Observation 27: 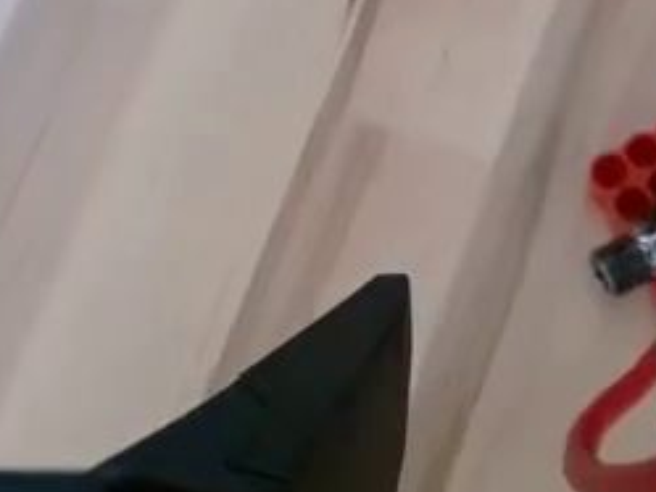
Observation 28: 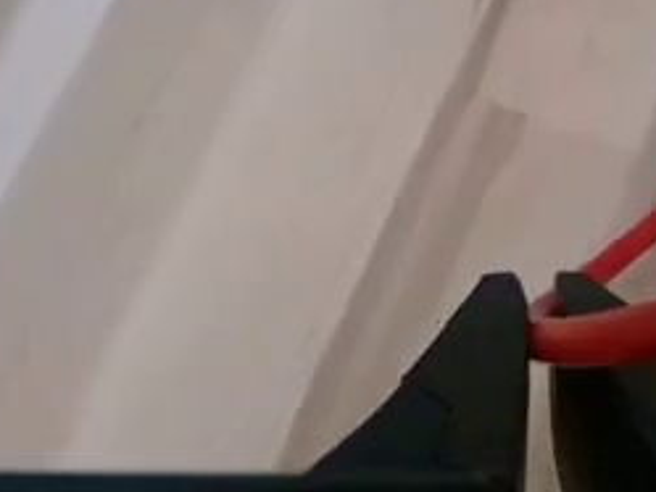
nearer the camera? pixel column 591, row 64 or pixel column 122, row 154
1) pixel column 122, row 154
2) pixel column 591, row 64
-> 2
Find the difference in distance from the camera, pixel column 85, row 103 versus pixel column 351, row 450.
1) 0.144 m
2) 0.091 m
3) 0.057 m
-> 1
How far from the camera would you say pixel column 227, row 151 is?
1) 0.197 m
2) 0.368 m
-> 1
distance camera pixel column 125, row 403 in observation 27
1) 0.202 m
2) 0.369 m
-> 1
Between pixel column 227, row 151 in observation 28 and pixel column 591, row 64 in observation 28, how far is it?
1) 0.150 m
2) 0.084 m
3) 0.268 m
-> 2
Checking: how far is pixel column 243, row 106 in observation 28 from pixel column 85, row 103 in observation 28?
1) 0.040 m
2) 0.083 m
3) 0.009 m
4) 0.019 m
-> 1
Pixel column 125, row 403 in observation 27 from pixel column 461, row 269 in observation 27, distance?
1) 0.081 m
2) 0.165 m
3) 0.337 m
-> 1
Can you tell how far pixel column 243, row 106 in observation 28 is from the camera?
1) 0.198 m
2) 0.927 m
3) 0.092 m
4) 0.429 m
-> 1
